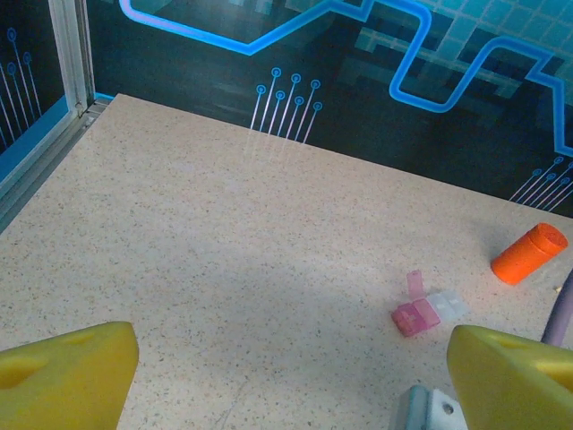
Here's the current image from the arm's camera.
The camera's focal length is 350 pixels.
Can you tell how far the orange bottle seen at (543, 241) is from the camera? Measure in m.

0.533

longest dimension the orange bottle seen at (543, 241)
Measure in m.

0.115

